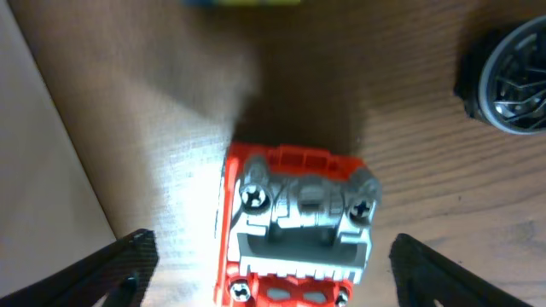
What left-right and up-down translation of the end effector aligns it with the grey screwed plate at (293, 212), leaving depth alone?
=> 0.8cm right, 1.0cm up
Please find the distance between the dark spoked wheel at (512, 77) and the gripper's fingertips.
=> 12.9cm
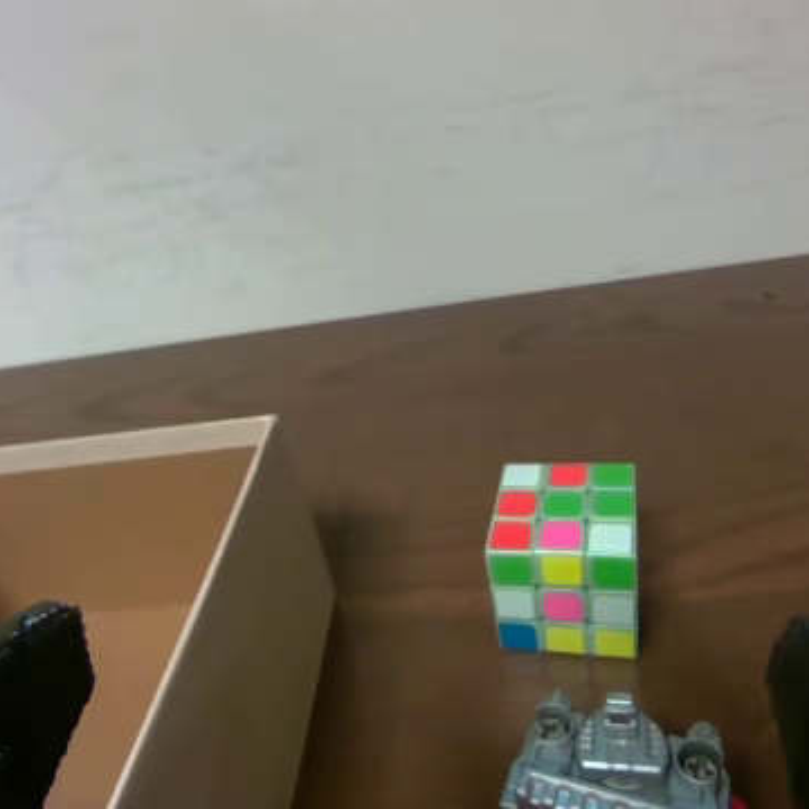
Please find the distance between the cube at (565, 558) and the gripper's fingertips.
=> 17.9cm
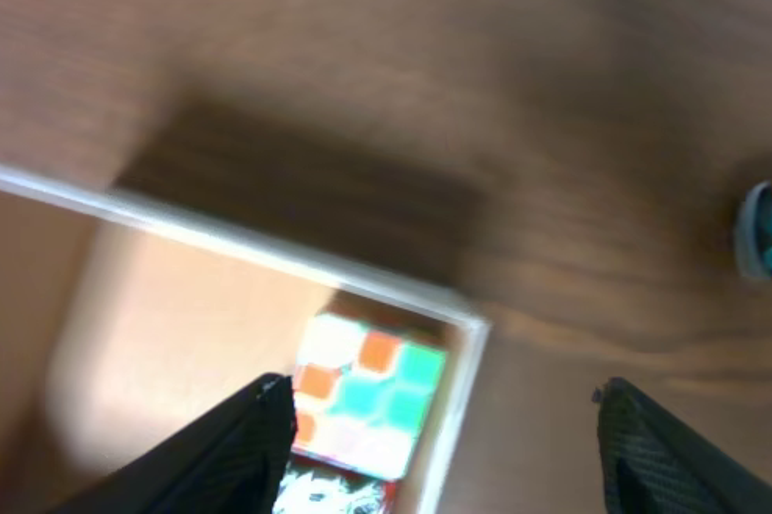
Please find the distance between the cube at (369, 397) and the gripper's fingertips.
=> 12.6cm
